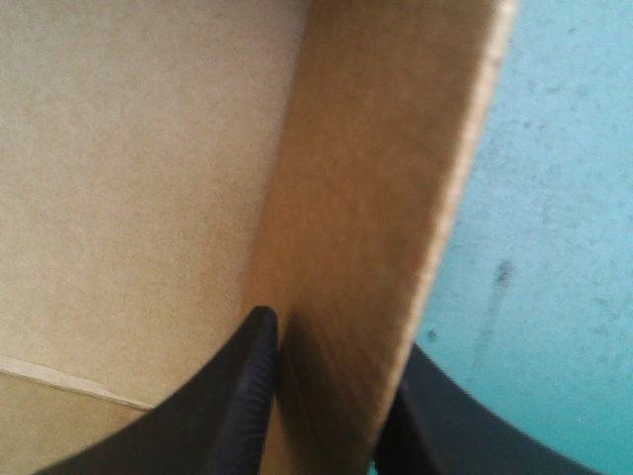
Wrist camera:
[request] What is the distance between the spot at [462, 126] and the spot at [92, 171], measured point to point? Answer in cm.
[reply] Looks like 16.9 cm.
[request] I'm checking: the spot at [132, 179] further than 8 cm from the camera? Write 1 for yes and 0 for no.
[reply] 1
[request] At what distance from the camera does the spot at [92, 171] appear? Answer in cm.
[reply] Estimated at 19.8 cm.
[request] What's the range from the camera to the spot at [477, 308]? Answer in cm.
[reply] About 19.7 cm from the camera.
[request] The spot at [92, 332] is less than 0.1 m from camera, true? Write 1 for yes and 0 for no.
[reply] 0
